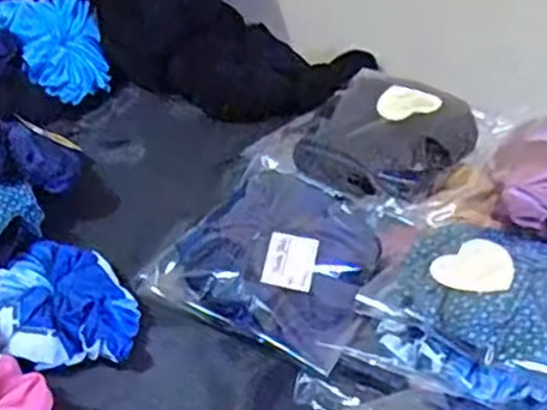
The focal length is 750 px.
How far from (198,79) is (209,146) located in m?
0.088

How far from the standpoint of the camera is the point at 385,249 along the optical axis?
20.59 inches

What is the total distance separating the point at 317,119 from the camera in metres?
0.622

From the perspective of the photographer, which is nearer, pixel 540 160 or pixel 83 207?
pixel 540 160

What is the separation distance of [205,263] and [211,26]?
1.109 feet

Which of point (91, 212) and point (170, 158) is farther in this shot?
point (170, 158)

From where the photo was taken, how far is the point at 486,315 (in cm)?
43.8

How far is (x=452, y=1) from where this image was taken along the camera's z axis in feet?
2.442

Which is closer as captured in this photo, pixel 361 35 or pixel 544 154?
pixel 544 154

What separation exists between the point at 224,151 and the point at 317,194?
0.601ft

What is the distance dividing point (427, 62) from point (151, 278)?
15.43 inches

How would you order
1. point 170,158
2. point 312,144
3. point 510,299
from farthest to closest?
point 170,158, point 312,144, point 510,299

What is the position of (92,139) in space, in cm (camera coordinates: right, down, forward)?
(-16.8, -6.0, 69.0)

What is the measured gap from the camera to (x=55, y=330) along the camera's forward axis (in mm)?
459

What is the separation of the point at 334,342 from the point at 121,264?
203 millimetres

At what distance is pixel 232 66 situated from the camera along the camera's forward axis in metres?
0.764

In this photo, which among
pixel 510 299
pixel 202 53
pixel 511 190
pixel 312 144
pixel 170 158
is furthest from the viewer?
pixel 202 53

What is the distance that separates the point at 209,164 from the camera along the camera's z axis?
27.30 inches

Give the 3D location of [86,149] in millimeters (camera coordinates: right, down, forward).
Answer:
(-171, -51, 677)

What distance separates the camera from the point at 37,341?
1.487 feet

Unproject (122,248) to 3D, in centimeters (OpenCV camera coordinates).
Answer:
(-12.3, 3.5, 59.8)

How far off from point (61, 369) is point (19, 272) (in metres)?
0.084

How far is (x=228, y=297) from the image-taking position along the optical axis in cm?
47.7
